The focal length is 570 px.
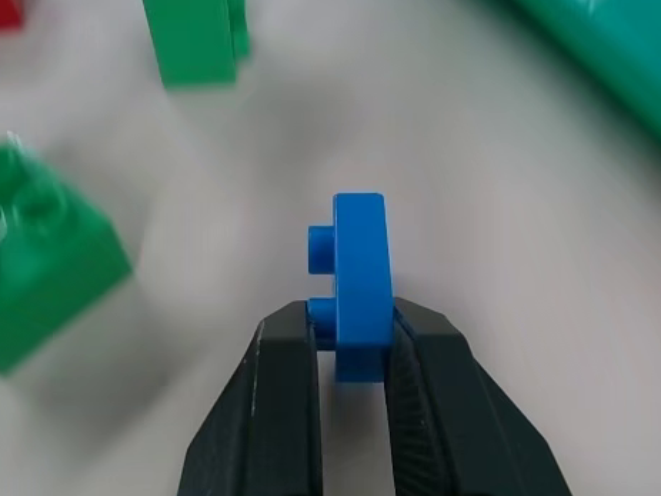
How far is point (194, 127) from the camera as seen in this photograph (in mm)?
140

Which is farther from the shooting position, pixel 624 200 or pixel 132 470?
pixel 624 200

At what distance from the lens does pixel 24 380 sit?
102 millimetres

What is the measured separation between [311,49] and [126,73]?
0.165 feet

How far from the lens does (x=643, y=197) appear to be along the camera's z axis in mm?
131

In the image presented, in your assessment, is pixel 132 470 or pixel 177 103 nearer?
pixel 132 470

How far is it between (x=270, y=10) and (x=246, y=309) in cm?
9.8

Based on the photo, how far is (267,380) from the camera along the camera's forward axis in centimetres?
7.0

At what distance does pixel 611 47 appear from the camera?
0.399 feet

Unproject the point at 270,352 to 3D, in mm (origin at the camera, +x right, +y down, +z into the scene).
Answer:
(-8, 14, 76)

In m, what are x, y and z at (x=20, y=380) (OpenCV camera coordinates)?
(-0.057, 0.025, 0.102)

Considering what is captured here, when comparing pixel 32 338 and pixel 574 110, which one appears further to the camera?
pixel 574 110

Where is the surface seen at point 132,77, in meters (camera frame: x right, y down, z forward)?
(-0.052, -0.045, 0.149)

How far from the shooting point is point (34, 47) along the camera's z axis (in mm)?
154

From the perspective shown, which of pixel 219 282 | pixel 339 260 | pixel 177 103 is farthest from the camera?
pixel 177 103

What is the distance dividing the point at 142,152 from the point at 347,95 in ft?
0.18

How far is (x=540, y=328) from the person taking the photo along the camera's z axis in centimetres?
11.2

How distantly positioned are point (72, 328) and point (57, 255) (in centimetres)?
1.9

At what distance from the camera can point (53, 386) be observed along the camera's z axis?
0.10 metres

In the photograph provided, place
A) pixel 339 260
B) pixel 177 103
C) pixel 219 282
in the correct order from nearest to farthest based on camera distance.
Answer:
1. pixel 339 260
2. pixel 219 282
3. pixel 177 103

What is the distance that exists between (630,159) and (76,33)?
0.493 feet

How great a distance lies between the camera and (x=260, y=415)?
6.5 centimetres

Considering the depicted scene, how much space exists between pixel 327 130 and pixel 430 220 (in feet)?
0.12
